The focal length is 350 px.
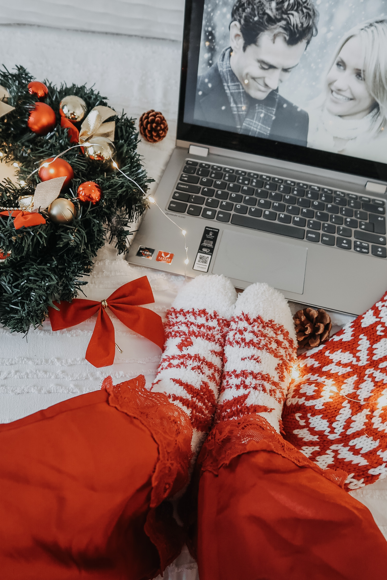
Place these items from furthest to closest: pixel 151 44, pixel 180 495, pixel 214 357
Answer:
pixel 151 44, pixel 214 357, pixel 180 495

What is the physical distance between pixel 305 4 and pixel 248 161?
24 centimetres

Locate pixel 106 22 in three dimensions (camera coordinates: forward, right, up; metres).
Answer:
(0.74, -0.18, 0.57)

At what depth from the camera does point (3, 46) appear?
2.47ft

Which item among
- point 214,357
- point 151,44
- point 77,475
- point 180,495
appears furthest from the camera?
point 151,44

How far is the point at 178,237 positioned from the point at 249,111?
0.26 meters

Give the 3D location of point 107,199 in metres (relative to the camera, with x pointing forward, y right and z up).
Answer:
(0.47, -0.12, 0.12)

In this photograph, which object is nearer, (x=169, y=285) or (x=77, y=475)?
(x=77, y=475)

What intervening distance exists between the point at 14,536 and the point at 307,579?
0.26m

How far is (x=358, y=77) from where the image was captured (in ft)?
1.85

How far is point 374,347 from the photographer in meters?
0.52

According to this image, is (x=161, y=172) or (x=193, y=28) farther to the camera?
(x=161, y=172)

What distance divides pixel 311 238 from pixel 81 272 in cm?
38

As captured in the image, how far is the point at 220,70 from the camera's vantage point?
0.59 meters

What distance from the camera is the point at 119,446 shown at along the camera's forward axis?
1.16 feet

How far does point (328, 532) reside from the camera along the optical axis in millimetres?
325

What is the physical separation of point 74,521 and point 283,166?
0.64 meters

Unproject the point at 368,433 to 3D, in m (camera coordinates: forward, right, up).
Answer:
(0.52, 0.26, -0.21)

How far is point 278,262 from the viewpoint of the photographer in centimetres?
58

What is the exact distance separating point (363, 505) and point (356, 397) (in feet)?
0.64

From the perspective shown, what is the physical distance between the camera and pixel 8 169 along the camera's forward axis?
52 cm

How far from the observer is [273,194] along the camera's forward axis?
641mm

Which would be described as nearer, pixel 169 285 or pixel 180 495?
pixel 180 495
